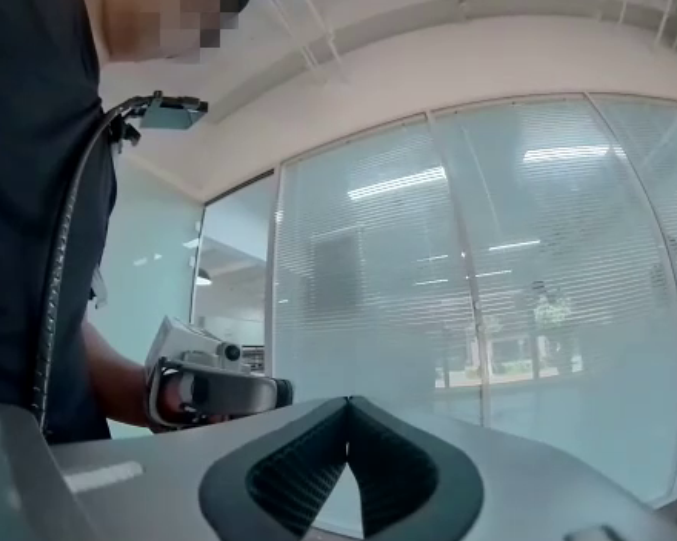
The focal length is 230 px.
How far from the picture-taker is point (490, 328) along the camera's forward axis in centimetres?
82.3

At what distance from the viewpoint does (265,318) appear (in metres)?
1.33

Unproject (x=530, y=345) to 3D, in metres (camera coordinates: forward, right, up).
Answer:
(0.732, 0.768, -0.292)

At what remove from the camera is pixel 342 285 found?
3.959 feet

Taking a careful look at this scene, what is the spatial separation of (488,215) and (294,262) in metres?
1.08

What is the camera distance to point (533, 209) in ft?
2.85

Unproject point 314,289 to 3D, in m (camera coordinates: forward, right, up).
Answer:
(1.269, -0.132, -0.105)

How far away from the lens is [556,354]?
2.189 ft

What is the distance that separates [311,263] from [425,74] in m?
1.62

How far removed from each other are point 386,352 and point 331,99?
1976 mm

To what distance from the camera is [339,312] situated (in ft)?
3.83

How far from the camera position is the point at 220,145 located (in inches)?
92.66

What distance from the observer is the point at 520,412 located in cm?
66.4

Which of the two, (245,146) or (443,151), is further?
(245,146)

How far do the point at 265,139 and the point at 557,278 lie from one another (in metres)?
2.33

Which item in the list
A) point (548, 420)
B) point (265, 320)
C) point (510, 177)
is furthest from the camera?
point (265, 320)

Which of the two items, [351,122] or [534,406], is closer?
[534,406]

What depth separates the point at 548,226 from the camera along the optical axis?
0.82 metres

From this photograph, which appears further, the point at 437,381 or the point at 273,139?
the point at 273,139

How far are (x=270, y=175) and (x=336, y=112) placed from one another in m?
0.72

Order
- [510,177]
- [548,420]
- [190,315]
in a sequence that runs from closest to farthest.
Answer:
[548,420] < [510,177] < [190,315]

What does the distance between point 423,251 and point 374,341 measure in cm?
49.5

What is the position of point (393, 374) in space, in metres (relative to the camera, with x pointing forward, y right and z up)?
(0.962, 0.243, -0.466)
